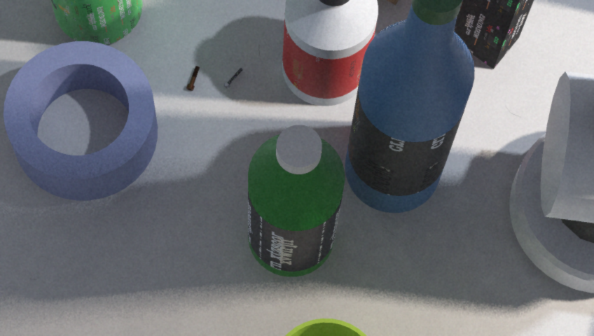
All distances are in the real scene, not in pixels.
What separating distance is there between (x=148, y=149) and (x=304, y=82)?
5.19 inches

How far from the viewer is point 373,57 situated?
0.970m

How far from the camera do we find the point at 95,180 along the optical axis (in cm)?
110.3

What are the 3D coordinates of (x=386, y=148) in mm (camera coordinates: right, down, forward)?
(63, -14, 1028)

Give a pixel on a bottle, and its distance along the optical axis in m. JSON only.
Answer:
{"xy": [408, 108], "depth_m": 0.963}

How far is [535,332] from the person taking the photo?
1115 mm

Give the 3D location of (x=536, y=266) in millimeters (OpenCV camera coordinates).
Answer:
(185, 76, 1128)

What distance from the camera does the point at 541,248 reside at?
1104mm

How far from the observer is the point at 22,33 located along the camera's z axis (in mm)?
1190

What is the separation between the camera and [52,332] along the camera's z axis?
1.103m

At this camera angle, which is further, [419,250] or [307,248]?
[419,250]

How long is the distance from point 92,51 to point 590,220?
40.0 cm

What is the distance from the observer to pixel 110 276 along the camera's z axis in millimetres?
1120

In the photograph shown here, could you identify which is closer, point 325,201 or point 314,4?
point 325,201

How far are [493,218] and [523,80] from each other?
0.122 metres

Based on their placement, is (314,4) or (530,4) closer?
(314,4)

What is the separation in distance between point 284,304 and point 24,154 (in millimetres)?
227

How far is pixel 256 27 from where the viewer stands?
47.17 inches
